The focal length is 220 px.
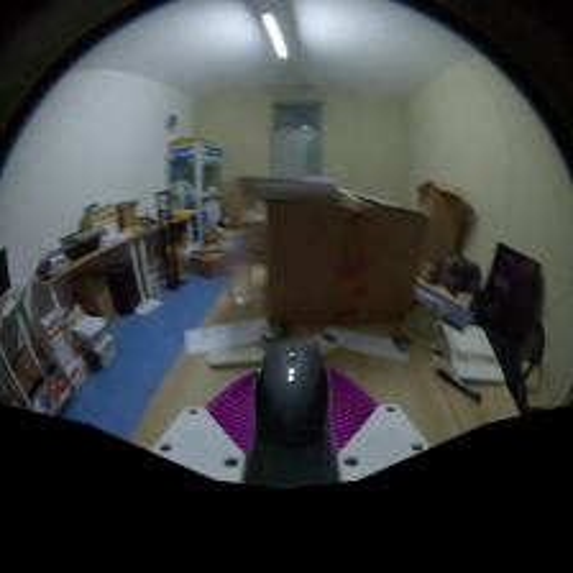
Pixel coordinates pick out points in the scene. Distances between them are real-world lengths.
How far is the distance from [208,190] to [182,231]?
0.877 m

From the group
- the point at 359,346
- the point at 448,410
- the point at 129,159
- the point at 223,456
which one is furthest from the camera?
the point at 129,159

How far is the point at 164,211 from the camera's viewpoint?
229.2 centimetres

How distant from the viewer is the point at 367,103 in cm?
269.9

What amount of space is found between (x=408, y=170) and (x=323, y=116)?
67.69 inches

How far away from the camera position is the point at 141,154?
2.151 m

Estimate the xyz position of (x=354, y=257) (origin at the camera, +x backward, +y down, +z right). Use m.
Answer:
(-0.495, -0.066, 0.154)

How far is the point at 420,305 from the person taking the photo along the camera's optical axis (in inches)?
23.18

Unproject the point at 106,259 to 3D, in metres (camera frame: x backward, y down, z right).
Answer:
(-1.876, -0.295, -2.032)

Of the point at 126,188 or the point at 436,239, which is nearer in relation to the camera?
the point at 436,239

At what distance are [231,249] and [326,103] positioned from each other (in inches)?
151.97

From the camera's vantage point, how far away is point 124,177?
194.7cm

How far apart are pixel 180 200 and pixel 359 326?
10.542ft

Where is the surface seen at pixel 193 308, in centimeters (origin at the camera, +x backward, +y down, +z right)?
(-206.9, 22.0, -92.4)

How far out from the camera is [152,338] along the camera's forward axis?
1573 millimetres

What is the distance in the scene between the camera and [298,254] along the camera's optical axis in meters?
0.488

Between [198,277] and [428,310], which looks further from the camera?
[198,277]

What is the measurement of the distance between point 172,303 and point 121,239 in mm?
871

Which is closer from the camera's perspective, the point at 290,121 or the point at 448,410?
the point at 448,410

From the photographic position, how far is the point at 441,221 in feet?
5.565

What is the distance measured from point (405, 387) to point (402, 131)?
13.755 feet

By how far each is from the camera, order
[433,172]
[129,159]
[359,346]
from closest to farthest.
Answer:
[359,346] < [129,159] < [433,172]

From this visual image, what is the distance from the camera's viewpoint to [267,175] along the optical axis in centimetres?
347.7
